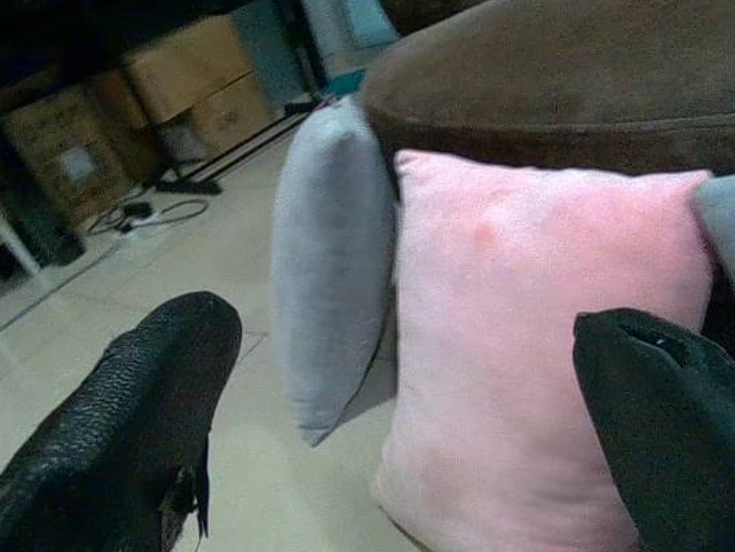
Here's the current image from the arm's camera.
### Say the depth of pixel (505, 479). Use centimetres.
40.7 centimetres

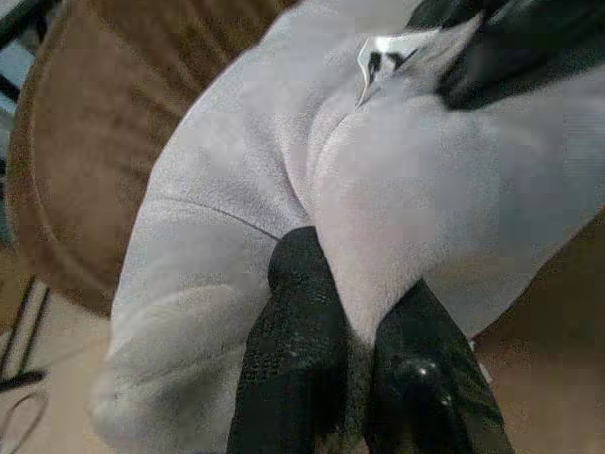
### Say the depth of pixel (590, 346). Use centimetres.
33.3 centimetres

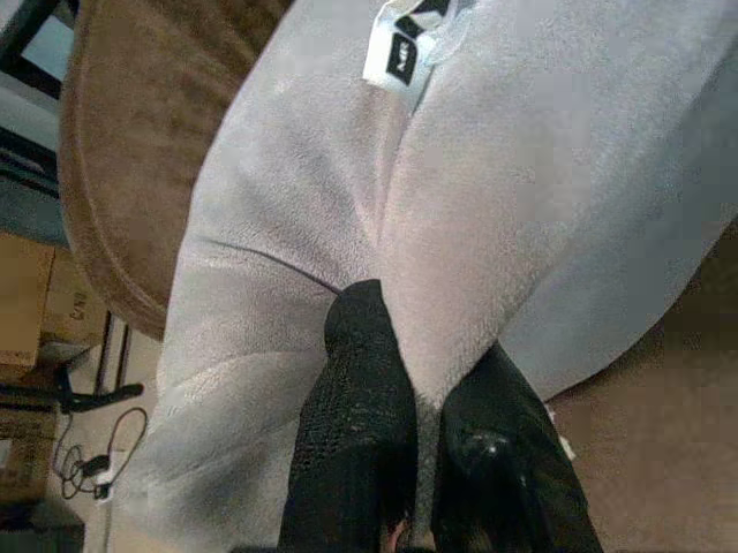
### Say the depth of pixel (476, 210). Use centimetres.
6.8 centimetres

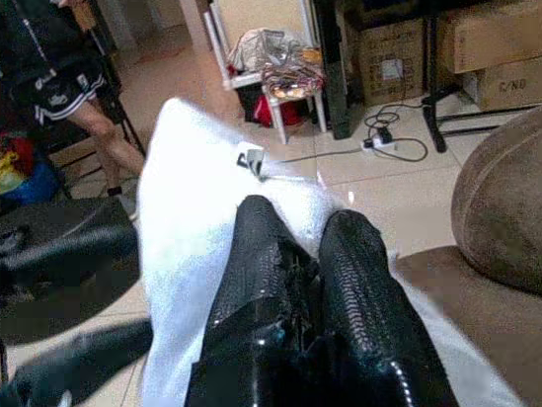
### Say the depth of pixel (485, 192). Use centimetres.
60.7 centimetres

